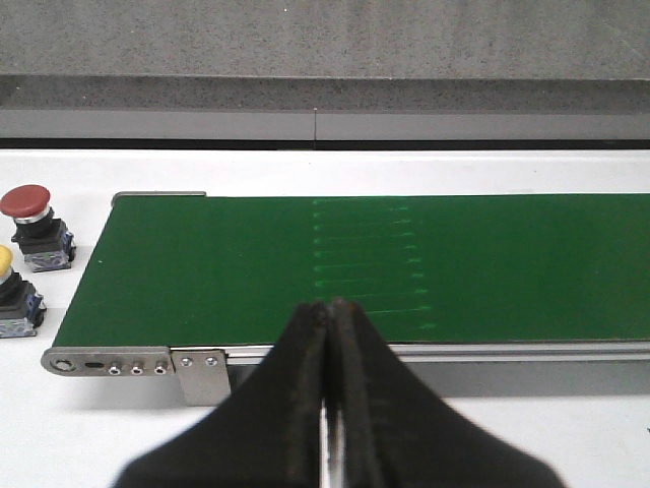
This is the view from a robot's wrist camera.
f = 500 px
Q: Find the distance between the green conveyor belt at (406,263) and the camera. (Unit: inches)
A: 14.3 in.
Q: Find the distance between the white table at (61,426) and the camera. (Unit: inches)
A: 13.3 in.
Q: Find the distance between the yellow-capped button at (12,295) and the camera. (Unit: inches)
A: 14.6 in.
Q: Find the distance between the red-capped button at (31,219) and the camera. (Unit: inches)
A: 16.0 in.
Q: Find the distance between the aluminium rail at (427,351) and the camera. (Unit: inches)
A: 12.3 in.
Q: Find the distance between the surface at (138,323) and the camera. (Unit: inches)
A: 12.6 in.
